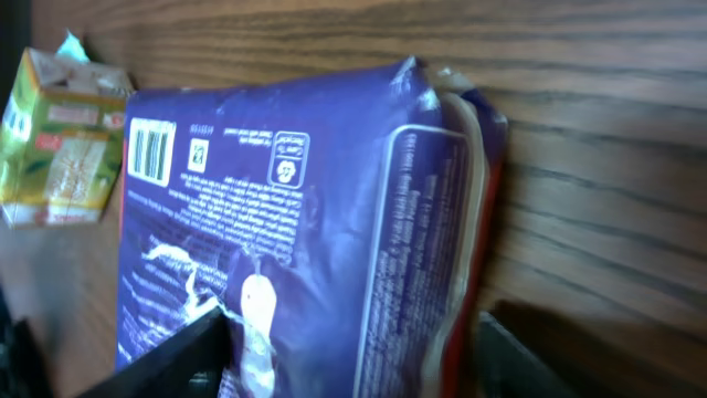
Compute the distance along the gripper's forward axis from the finger tips to the packet near (64, 110). Report lengths in millimetres. Leave out the unit.
Answer: 145
From the hand camera, give the packet near (64, 110)'s vertical offset from the gripper centerline. Report lengths in millimetres.
Answer: 30 up
Does the packet near (64, 110) lie on the left-hand or right-hand side of the gripper?
Answer: left
